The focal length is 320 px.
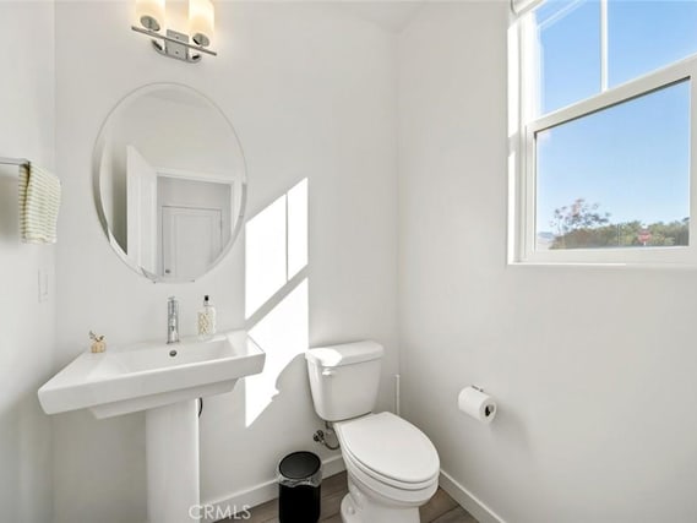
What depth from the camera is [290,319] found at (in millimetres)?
1686

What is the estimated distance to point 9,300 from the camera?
94 cm

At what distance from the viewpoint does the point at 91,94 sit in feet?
4.23

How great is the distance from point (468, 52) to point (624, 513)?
6.36 feet

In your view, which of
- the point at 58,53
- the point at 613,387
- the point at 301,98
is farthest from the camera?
the point at 301,98

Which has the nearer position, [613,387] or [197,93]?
[613,387]

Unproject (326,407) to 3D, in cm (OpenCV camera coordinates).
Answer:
(-11, 74, 161)

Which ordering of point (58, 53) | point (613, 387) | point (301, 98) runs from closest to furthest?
1. point (613, 387)
2. point (58, 53)
3. point (301, 98)

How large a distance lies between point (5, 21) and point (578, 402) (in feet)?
7.13

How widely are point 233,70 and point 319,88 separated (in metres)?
0.46

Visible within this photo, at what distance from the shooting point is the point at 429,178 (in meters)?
1.78

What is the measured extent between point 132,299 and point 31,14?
103 cm

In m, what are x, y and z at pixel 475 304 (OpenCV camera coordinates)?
(0.61, 0.21, 1.51)

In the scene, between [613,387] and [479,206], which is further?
[479,206]

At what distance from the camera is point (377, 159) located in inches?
77.6

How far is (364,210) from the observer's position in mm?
1925

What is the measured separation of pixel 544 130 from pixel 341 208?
104 cm

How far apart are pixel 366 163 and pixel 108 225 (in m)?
1.34

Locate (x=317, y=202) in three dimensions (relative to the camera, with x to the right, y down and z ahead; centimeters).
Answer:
(-17, -33, 177)

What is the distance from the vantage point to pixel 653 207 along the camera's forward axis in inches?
40.2

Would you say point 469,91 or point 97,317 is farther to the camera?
point 469,91

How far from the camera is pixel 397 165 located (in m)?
2.03

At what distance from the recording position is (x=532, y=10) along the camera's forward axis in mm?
1318
